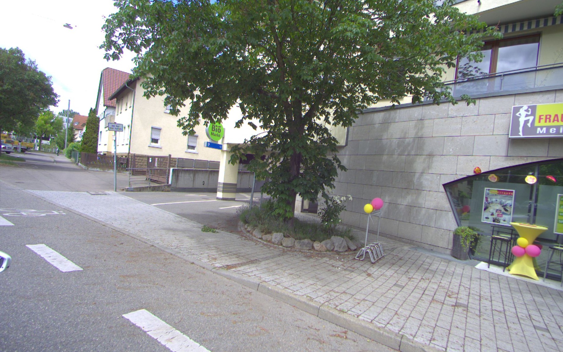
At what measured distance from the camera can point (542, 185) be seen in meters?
6.89

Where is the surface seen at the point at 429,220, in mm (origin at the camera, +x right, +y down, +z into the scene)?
(4319, 1024, 8499)

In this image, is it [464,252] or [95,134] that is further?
[95,134]

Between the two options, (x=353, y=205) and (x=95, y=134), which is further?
(x=95, y=134)

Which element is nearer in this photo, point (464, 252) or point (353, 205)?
point (464, 252)

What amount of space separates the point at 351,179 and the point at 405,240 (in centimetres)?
289

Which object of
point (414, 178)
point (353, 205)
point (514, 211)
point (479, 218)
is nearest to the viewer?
point (514, 211)

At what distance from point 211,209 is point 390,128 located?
7.17 meters

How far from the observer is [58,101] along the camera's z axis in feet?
68.6

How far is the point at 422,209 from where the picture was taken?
870 cm

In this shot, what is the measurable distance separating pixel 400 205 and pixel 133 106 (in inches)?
914

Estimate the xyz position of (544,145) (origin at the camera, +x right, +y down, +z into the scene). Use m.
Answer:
(6.12, -0.87, 6.77)

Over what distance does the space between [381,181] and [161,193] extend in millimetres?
10623

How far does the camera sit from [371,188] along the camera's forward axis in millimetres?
10109

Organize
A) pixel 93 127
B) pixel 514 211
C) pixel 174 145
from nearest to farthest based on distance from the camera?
pixel 514 211
pixel 174 145
pixel 93 127

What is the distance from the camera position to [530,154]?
6.94m

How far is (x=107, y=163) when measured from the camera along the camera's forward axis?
26.0 meters

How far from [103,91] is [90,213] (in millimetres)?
42006

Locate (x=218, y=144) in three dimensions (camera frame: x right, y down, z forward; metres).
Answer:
(-3.35, -1.98, 14.95)

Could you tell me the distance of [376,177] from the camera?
9.97 meters

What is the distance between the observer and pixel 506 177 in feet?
24.1

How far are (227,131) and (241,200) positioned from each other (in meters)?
4.38

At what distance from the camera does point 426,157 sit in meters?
8.68
